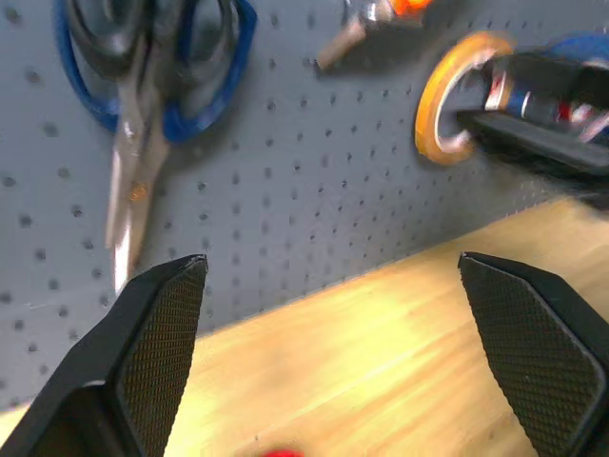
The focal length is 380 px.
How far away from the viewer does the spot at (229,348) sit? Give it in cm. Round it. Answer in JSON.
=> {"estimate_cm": 32}
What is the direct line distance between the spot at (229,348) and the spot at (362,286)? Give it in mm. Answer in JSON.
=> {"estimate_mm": 145}
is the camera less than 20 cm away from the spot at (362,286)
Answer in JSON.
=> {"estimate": false}
